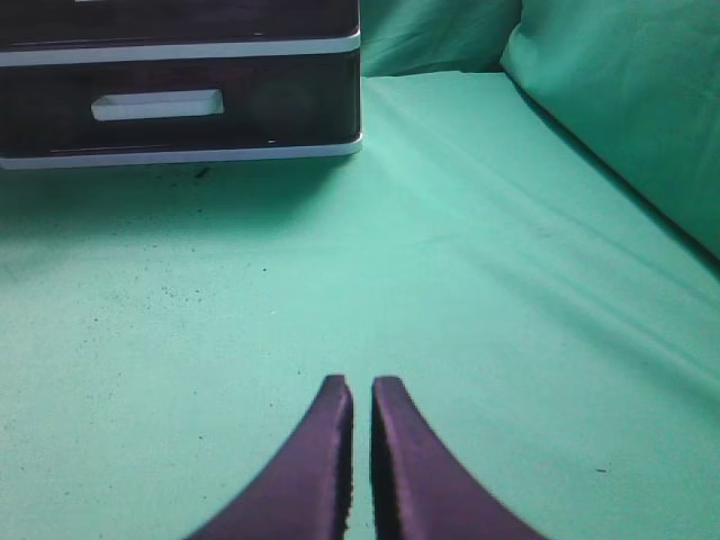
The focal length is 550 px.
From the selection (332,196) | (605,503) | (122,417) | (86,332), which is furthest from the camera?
(332,196)

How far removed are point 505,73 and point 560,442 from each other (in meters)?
0.479

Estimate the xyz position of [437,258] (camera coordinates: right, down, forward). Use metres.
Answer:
(0.049, 0.006, 0.364)

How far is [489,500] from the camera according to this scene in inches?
2.89

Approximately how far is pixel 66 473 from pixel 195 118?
0.302 metres

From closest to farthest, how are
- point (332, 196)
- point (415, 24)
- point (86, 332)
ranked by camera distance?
point (86, 332) < point (332, 196) < point (415, 24)

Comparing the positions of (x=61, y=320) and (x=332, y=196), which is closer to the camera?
(x=61, y=320)

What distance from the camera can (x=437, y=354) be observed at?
297 mm

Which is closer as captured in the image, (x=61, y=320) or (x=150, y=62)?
(x=61, y=320)

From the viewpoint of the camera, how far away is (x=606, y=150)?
444 mm

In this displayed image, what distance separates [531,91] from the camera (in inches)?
21.99

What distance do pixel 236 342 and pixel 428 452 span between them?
9.46 inches

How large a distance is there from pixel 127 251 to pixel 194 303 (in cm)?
8.2

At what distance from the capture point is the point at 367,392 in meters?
0.279

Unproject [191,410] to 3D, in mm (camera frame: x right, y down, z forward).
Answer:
(-84, 79, 275)

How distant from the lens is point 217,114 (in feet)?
1.522

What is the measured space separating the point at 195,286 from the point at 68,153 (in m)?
0.227

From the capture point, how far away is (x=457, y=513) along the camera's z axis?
69mm

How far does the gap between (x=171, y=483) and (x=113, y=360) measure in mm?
90

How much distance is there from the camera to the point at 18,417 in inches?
10.82

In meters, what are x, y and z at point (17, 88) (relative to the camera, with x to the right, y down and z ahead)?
(-0.282, -0.132, 0.454)

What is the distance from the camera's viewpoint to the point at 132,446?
260 mm

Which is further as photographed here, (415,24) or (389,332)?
(415,24)
